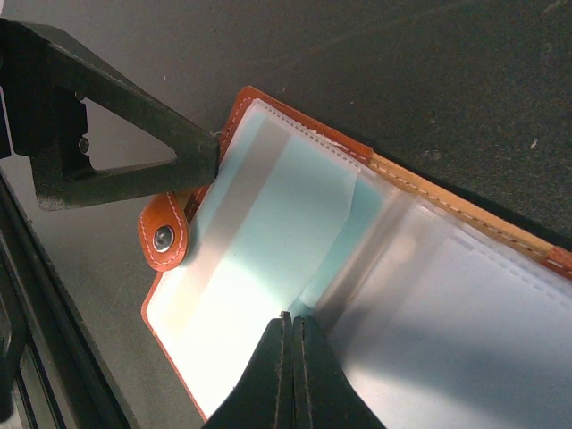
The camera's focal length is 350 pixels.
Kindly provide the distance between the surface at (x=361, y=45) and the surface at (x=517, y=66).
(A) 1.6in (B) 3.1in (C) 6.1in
A

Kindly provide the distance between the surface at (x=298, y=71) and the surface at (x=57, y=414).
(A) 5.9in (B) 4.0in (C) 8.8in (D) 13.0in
C

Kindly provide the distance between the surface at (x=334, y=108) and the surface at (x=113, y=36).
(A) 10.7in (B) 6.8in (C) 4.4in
B

